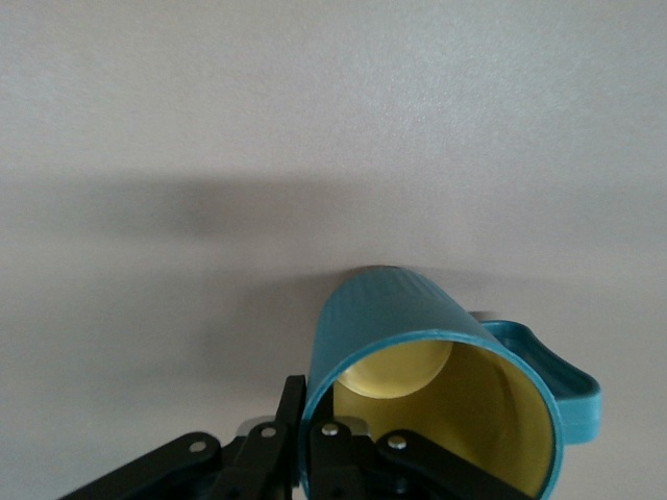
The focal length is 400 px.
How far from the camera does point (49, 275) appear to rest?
21.5 centimetres

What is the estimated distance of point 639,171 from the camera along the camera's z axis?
0.200 meters

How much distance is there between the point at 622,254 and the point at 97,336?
289mm

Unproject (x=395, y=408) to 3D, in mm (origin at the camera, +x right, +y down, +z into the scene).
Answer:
(31, 81, 208)

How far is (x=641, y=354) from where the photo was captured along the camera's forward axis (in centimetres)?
22.7

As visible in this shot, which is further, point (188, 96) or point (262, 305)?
point (262, 305)

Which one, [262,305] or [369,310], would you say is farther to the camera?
[262,305]

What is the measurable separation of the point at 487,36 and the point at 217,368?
0.220 metres

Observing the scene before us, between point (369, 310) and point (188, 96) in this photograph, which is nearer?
point (369, 310)

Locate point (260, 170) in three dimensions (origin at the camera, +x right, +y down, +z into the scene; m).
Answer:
(-0.038, -0.040, 0.200)

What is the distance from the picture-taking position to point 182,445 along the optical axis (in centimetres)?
10.9

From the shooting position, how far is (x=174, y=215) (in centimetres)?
20.6

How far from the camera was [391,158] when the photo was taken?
0.651 ft

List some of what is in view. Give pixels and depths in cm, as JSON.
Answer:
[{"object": "cup", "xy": [438, 406], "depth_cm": 19.9}]

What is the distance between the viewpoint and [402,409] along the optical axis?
206 mm

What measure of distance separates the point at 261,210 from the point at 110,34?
0.344ft

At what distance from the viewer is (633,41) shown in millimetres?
184

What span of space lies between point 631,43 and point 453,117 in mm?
86
